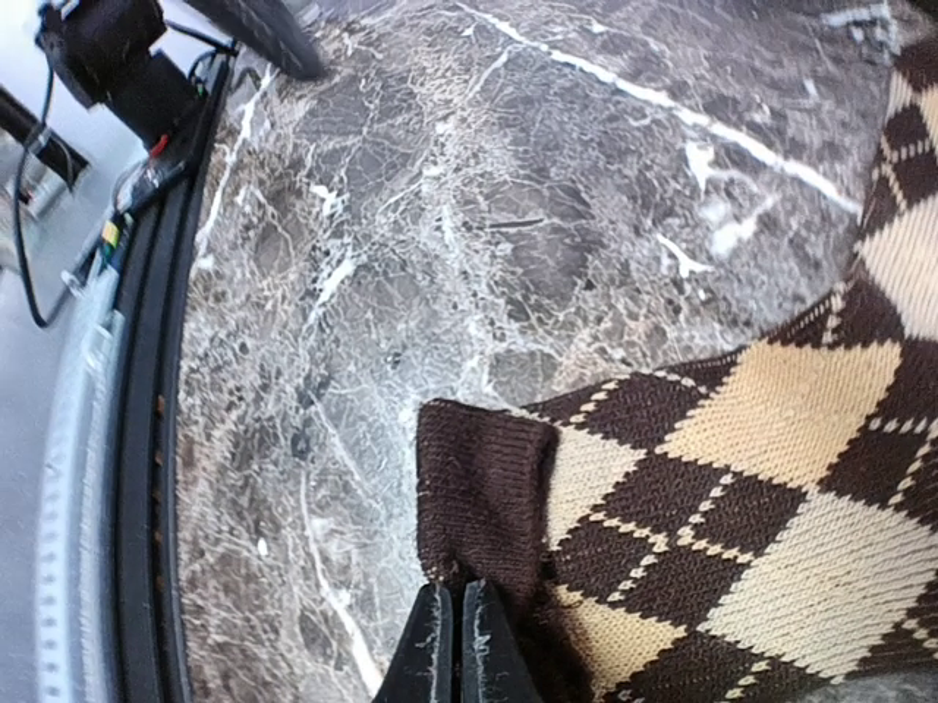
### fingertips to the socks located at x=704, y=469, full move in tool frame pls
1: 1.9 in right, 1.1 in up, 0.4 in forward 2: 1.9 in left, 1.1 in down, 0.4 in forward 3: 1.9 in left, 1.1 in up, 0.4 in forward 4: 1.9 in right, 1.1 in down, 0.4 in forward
1

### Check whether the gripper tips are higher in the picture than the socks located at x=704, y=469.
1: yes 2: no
2

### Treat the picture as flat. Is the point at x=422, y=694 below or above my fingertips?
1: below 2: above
1

